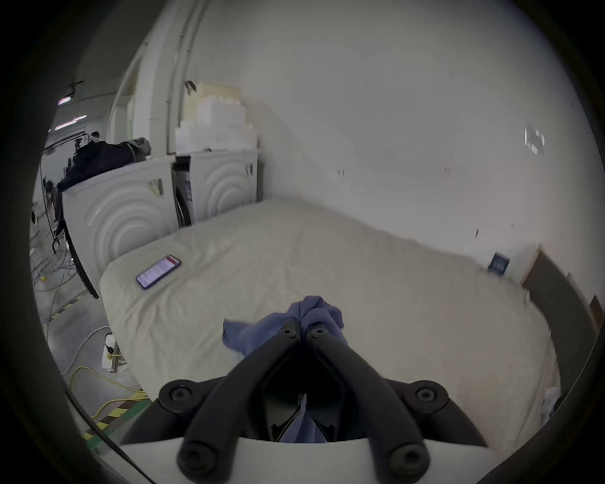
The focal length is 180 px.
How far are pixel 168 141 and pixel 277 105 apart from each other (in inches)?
40.45

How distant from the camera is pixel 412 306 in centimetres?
47.7

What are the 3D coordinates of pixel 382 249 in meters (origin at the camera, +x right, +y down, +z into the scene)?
(0.368, 0.032, 0.781)

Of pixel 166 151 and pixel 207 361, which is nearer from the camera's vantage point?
pixel 207 361

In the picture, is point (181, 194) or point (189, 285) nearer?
point (189, 285)

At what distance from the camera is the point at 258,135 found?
1233 millimetres

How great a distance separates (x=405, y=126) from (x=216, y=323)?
4.072ft

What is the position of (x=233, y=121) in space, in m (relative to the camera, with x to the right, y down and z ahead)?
(-0.441, -0.764, 0.906)

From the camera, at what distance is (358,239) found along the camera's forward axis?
2.719 feet

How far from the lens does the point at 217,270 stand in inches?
20.33

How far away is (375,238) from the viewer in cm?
87.5

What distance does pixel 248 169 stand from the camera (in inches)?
44.52

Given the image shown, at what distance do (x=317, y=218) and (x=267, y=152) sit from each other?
729 millimetres

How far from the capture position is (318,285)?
52.7 centimetres

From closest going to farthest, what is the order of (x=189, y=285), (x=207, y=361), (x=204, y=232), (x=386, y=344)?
(x=207, y=361)
(x=386, y=344)
(x=189, y=285)
(x=204, y=232)

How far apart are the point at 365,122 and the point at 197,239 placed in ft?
3.60

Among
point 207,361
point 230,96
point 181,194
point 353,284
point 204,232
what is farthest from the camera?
point 230,96

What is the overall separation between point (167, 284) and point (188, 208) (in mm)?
585

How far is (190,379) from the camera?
0.23m

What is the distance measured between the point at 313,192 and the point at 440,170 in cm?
85.0

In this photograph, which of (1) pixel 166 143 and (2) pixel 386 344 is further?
(1) pixel 166 143

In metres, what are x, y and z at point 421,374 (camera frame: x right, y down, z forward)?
(0.278, 0.312, 0.281)

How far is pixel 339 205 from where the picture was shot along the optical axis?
117.4cm
